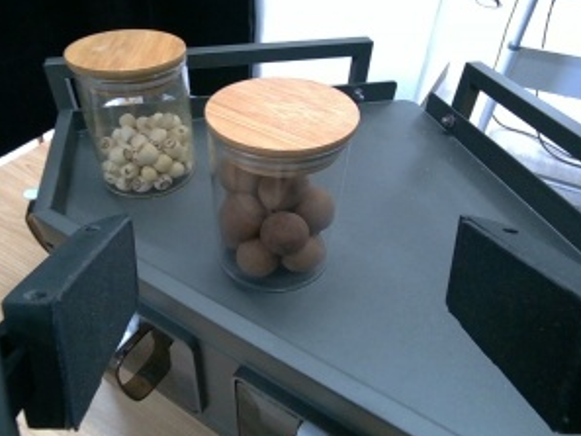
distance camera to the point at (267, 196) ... 163 mm.
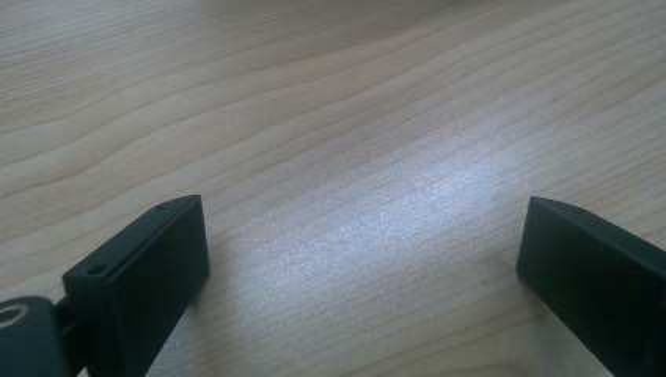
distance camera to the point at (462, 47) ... 65 mm.
